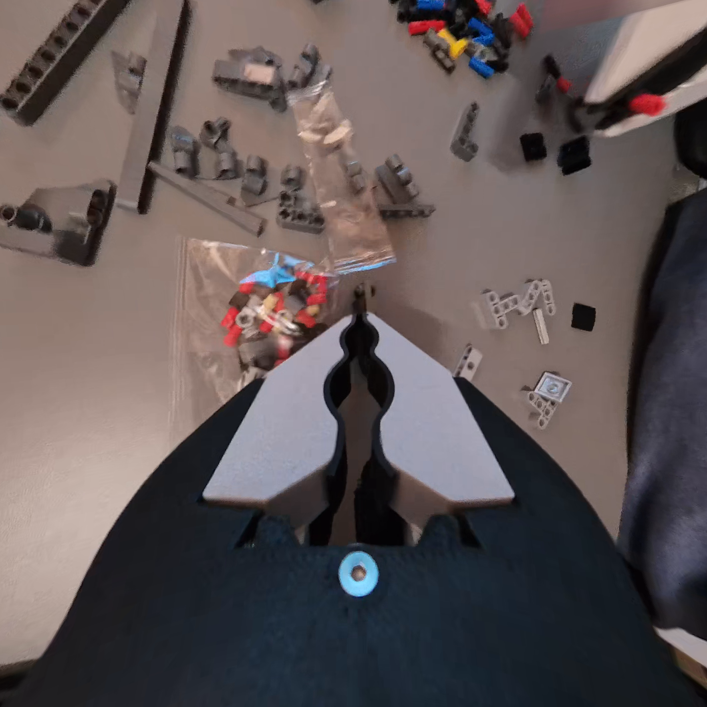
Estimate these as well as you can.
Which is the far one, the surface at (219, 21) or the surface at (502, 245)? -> surface at (502, 245)
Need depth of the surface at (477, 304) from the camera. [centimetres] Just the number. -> 19.4
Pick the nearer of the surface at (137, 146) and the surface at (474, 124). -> surface at (137, 146)
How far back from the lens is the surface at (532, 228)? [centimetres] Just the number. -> 20.9
